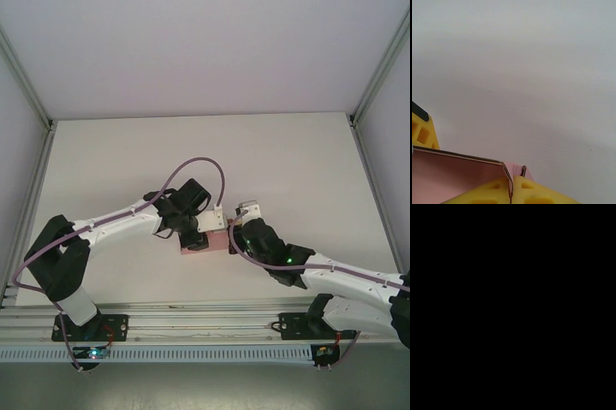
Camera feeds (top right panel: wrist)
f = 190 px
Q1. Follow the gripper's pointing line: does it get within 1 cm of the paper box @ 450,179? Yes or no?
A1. no

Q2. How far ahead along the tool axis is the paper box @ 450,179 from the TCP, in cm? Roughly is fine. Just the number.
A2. 1

